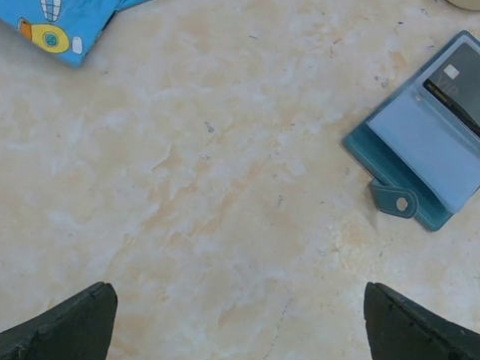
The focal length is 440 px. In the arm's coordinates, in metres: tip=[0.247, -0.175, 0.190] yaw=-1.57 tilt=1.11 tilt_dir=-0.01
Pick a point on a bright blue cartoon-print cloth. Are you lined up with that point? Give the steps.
Bright blue cartoon-print cloth: at (60, 22)
Going straight down, the gripper lands at: (231, 322)
Offset right in the picture ≈ -0.133 m
Offset up in the picture ≈ 0.221 m
Picture right, in the arm's axes = (cos(yaw), sin(yaw)) = (cos(-1.57), sin(-1.57)) = (0.001, -1.000)
Picture up, in the arm's axes = (-sin(yaw), cos(yaw)) = (1.000, 0.001)
Move = offset right × picture right + offset up × picture up = -0.133 × (0.001, -1.000) + 0.221 × (1.000, 0.001) = (0.221, 0.133) m
Target = tip + move = (0.247, -0.175) + (0.221, 0.133) = (0.468, -0.042) m
Length of the move = √(0.221² + 0.133²) = 0.258 m
Lined up (within 0.02 m)? 0.258 ≥ 0.02, so no
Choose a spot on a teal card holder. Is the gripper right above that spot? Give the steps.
Teal card holder: at (439, 135)
Going straight down, the gripper lands at: (231, 322)
Offset right in the picture ≈ 0.166 m
Offset up in the picture ≈ 0.148 m
Picture right, in the arm's axes = (cos(yaw), sin(yaw)) = (cos(-1.57), sin(-1.57)) = (0.001, -1.000)
Picture up, in the arm's axes = (-sin(yaw), cos(yaw)) = (1.000, 0.001)
Move = offset right × picture right + offset up × picture up = 0.166 × (0.001, -1.000) + 0.148 × (1.000, 0.001) = (0.148, -0.166) m
Target = tip + move = (0.247, -0.175) + (0.148, -0.166) = (0.395, -0.341) m
Length of the move = √(0.148² + (-0.166)²) = 0.222 m
Lined up (within 0.02 m)? 0.222 ≥ 0.02, so no
